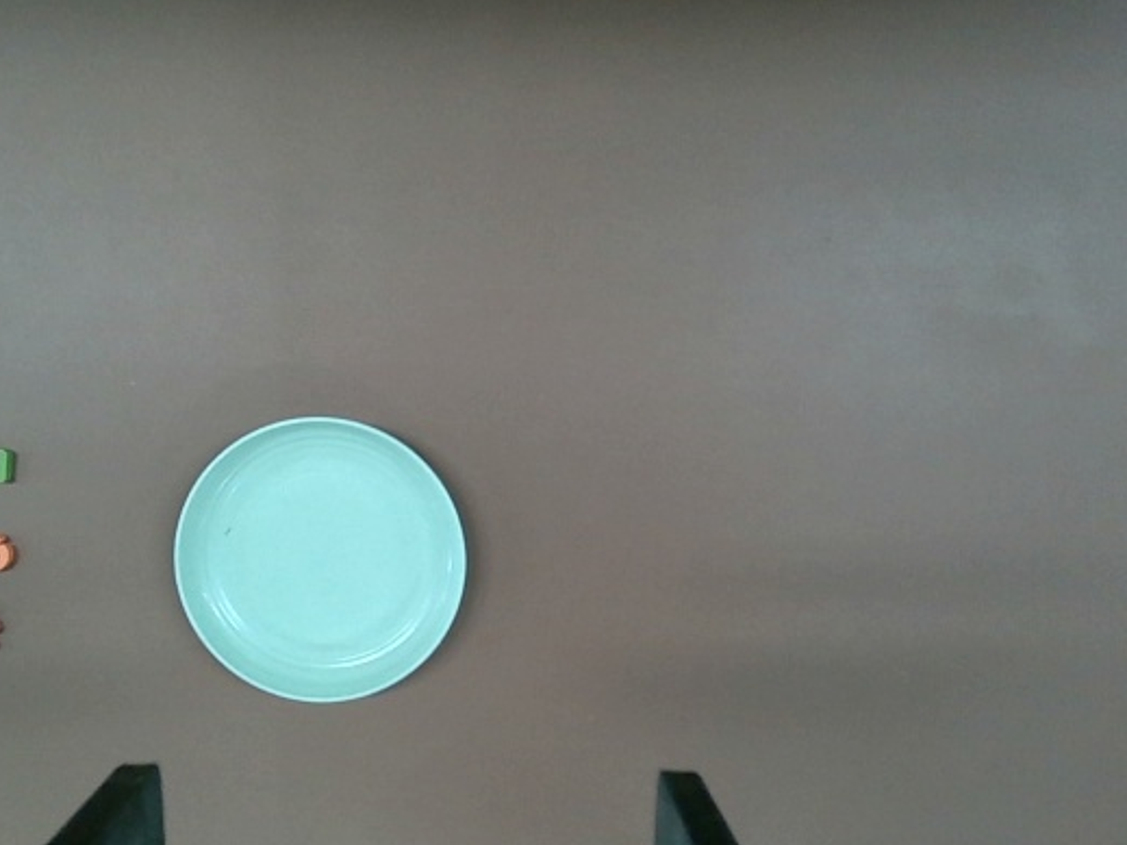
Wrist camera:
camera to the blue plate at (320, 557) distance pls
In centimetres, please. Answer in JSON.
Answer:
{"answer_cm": 59.4}
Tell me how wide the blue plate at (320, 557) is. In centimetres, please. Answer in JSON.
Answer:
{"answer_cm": 19.8}
